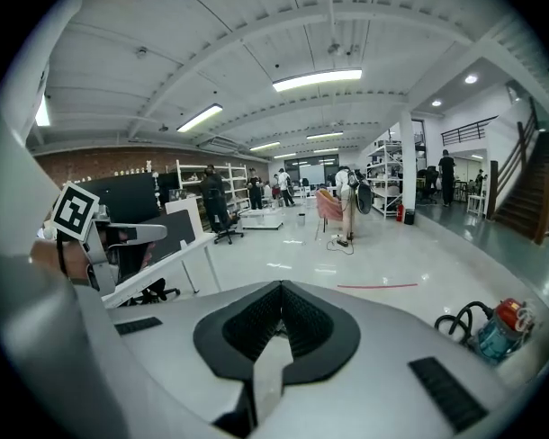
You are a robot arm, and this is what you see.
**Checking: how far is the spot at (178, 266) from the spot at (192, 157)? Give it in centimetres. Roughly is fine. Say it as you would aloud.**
Three hundred forty-three centimetres.

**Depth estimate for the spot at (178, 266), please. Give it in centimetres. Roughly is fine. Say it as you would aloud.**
One hundred ninety-eight centimetres.

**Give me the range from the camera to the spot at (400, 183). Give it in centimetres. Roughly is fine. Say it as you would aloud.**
Two hundred sixty-eight centimetres.

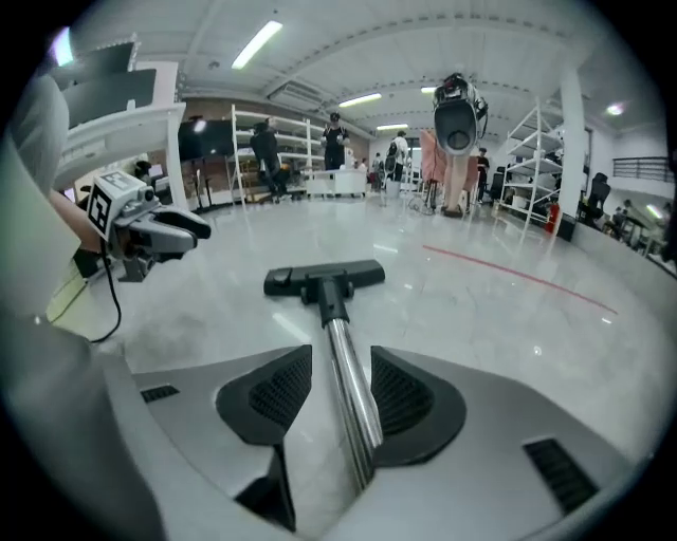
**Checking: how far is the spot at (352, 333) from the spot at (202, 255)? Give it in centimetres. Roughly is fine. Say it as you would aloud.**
Sixty-six centimetres.

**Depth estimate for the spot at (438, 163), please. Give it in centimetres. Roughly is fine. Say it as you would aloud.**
One hundred forty centimetres.

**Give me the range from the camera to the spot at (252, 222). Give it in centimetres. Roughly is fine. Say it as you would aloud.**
One hundred centimetres.

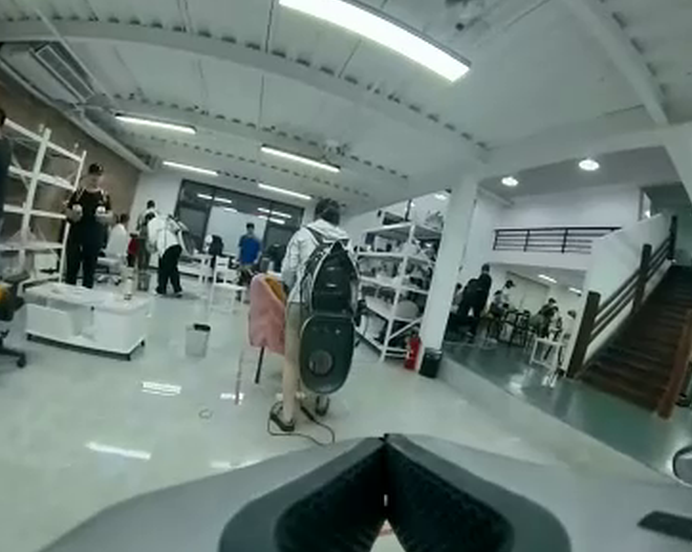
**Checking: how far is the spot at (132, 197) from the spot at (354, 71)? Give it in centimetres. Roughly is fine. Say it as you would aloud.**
Four hundred ninety-three centimetres.

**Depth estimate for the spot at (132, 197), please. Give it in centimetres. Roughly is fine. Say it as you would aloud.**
Four hundred ninety-nine centimetres.

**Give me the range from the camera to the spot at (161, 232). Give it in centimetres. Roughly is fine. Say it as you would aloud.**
Four hundred thirty-three centimetres.

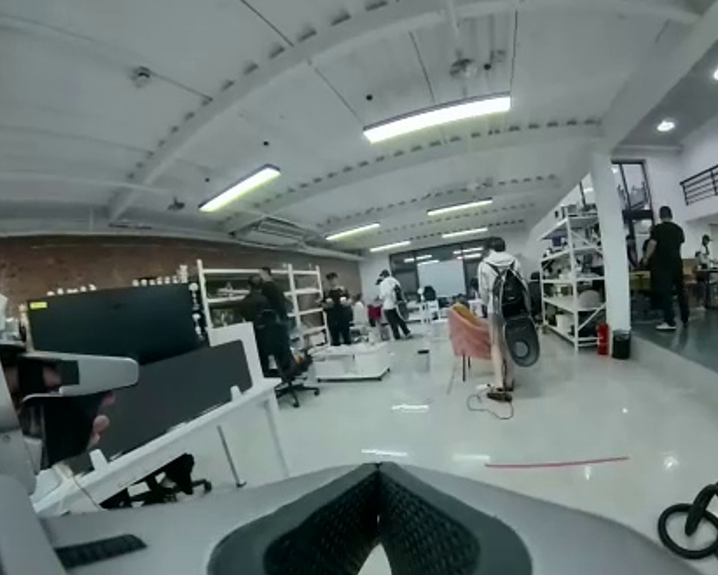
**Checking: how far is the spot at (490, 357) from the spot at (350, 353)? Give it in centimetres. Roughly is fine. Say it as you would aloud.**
One hundred seventy-seven centimetres.

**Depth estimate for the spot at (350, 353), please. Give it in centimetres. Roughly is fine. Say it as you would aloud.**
Three hundred forty-three centimetres.

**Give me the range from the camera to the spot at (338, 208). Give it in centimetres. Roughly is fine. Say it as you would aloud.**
Five hundred seventeen centimetres.

